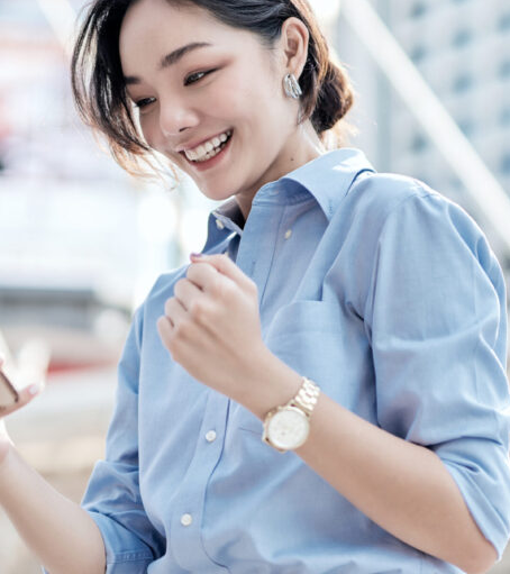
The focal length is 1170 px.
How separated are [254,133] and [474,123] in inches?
1736

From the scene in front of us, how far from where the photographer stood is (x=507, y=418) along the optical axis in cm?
75

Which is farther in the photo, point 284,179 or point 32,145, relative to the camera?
point 32,145

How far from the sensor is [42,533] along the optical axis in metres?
0.87

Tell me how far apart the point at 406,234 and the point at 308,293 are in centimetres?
8

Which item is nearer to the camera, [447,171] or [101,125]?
[101,125]

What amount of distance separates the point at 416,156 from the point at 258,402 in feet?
145

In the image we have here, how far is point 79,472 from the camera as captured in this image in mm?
5593

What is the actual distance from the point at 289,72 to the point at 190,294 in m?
0.33

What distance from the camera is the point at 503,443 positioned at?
2.47 ft

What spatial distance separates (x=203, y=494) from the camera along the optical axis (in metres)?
0.80

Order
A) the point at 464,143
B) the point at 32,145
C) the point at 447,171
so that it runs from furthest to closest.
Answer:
the point at 447,171
the point at 32,145
the point at 464,143

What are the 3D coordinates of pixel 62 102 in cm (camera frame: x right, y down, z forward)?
(-22, -21, 135)

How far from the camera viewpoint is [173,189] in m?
1.17

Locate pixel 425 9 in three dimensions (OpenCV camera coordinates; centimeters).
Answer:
(668, -1089, 4557)

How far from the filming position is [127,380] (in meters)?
1.04

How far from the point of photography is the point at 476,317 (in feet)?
2.54

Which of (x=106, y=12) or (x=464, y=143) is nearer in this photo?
(x=106, y=12)

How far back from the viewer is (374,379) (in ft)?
2.69

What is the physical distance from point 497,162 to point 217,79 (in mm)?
42953

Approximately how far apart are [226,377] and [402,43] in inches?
1868

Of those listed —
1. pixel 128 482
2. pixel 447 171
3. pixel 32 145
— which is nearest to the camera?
pixel 128 482

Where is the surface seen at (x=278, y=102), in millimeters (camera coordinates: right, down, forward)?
(18, -148, 933)
